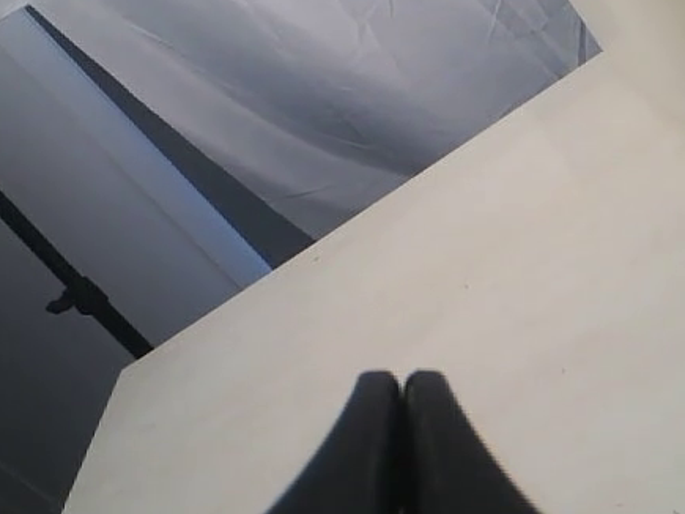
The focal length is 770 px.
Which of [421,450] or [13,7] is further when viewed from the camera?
[13,7]

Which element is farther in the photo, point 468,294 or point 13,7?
point 13,7

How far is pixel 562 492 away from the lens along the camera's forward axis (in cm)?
34.5

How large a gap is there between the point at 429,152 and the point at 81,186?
476mm

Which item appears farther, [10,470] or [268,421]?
[10,470]

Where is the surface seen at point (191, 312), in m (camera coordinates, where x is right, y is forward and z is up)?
(-0.226, 1.192, -0.083)

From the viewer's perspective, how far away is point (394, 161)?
3.172 ft

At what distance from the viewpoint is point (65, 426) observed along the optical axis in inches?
51.60

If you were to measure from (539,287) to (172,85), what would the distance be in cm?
59.6

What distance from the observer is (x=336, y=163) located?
98.1 cm

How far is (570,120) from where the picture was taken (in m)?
0.593

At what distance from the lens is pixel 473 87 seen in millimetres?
840

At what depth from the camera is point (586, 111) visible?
587 mm

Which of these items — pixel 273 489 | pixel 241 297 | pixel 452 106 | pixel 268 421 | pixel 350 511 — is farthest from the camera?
pixel 452 106

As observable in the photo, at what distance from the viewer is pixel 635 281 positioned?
1.349ft

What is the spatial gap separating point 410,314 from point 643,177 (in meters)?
0.178

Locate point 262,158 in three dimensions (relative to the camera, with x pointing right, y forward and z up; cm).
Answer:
(-10.1, 98.0, 12.4)

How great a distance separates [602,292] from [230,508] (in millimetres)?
265

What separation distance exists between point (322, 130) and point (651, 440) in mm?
665

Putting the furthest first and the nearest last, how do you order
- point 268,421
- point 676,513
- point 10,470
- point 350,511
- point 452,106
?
1. point 10,470
2. point 452,106
3. point 268,421
4. point 676,513
5. point 350,511

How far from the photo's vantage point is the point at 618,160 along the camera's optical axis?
509 mm

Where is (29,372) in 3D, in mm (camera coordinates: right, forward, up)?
(-478, 1246, -176)

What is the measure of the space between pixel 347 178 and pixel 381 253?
0.375 meters
